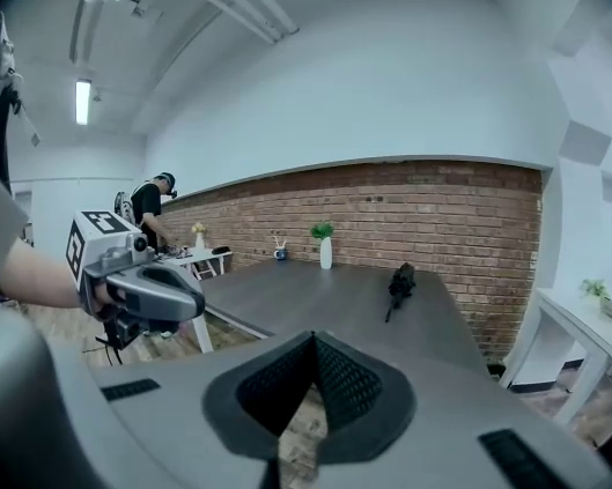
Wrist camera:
Does the point at (385, 334) fall at a range of less than 900 mm from the camera?
A: No
B: Yes

B: Yes

Is distance camera to the point at (279, 149) smaller than 2800 mm?
A: Yes
B: No

A: Yes

Okay, the point at (281, 264) versus the point at (184, 226): which one's closer to the camera?
A: the point at (281, 264)
B: the point at (184, 226)

A: the point at (281, 264)

